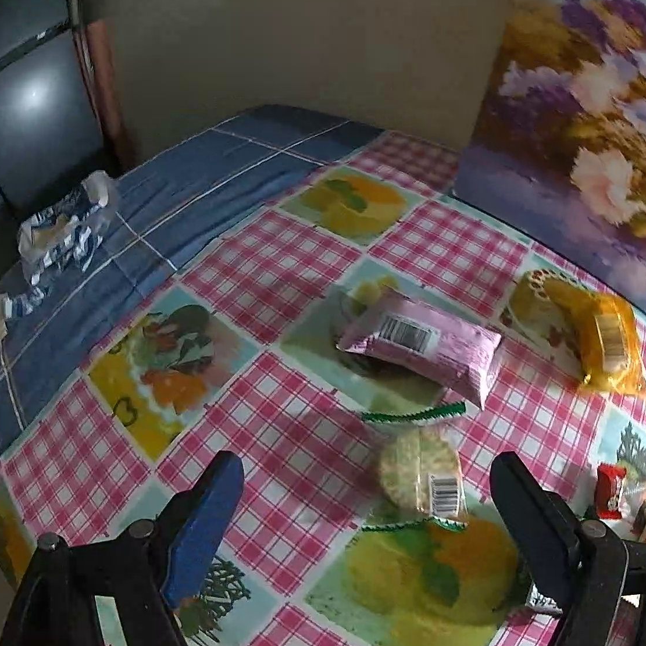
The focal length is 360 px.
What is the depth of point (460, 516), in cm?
19.4
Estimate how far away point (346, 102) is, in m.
0.46
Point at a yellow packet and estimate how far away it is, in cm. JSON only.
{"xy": [603, 318], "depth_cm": 23.5}
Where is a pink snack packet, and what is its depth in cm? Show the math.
Pixel: (406, 331)
Edges: (360, 316), (497, 373)
Apparent span = √((497 - 360)² + (373 - 316)²) = 148 px
Physical span ≈ 10.2 cm
Distance = focal length · physical span / apparent span = 360 · 10.2 / 148 = 24.8 cm
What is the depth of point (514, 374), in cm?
25.4
